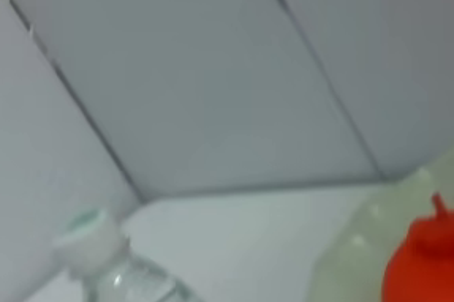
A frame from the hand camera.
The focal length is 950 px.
- How much is the width of the white cap?
[1] 3.0 cm
[2] 1.7 cm
[3] 5.2 cm
- 1
- Could you estimate how far the white cap is from the camera?
[1] 145.0 cm
[2] 79.1 cm
[3] 43.1 cm
[4] 23.5 cm
- 3
